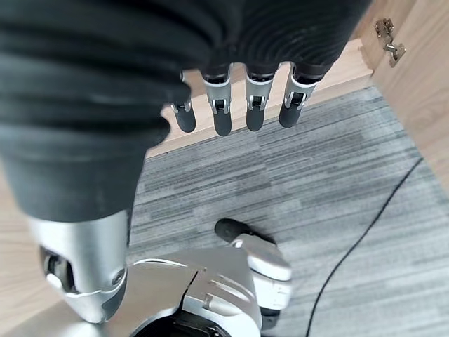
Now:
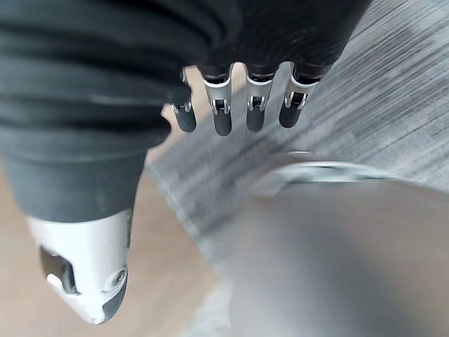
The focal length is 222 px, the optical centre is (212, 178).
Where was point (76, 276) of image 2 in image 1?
on the gripper
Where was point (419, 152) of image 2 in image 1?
[347, 234]
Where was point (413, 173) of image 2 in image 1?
[338, 251]
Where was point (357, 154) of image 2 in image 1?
[298, 219]
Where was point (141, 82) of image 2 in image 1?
on the gripper
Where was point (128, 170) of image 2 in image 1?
on the gripper
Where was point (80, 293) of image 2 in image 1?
on the gripper
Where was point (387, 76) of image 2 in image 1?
[339, 165]
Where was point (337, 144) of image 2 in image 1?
[285, 205]
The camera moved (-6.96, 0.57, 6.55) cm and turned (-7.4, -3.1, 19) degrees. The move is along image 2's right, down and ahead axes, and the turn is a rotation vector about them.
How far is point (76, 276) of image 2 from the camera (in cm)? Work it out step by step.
In image 1: it moves with the camera, so can't triangulate
Depth by eye ≈ 6.5 cm
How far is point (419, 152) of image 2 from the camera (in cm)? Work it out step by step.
In image 1: (347, 234)
Lens distortion: small
Corrected for the turn = (347, 234) rotated by (7.4, 3.1, -19) degrees = (369, 157)
Parallax in x = 369 - 419 = -50 px
Pixels from centre = 369 - 212 = 157 px
Depth = (focal length * move right - pixels from centre * move ahead) / parallax = (222 * (-6.96) - 157 * 6.55) / (-50) = (-1545.12 - 1028.35) / (-50) = -2573.47 / (-50) = 51.5 cm
